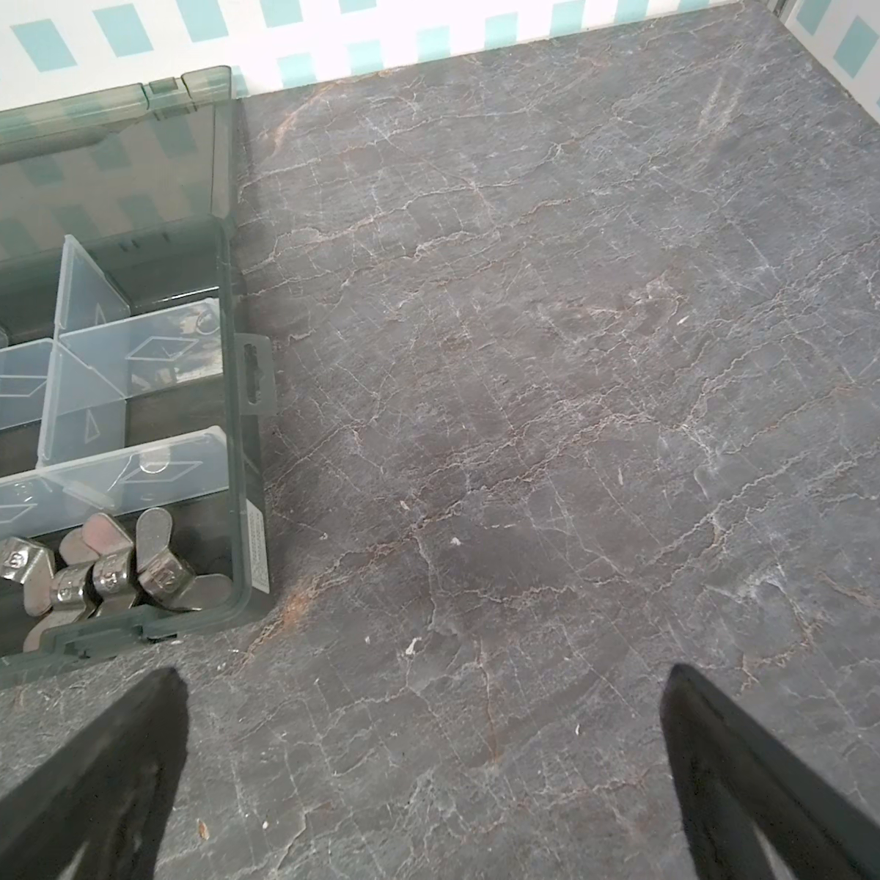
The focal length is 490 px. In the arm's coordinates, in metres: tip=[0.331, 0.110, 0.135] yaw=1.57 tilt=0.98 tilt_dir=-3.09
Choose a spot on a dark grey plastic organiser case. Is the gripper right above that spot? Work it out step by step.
Dark grey plastic organiser case: at (4, 368)
Going straight down, the gripper lands at: (444, 707)
Offset right in the image ≈ -0.201 m
Offset up in the image ≈ 0.131 m
Image right, in the arm's axes = (cos(yaw), sin(yaw)) = (cos(1.57), sin(1.57)) = (0.001, 1.000)
Image up, in the arm's axes = (-sin(yaw), cos(yaw)) = (-1.000, 0.001)
Move = offset right · image right + offset up · image up = -0.201 · (0.001, 1.000) + 0.131 · (-1.000, 0.001) = (-0.131, -0.201) m
New position = tip + move = (0.331, 0.110) + (-0.131, -0.201) = (0.200, -0.091) m
Length of the move = √((-0.131)² + (-0.201)²) = 0.240 m
Lined up (within 0.02 m)? 0.240 ≥ 0.02, so no
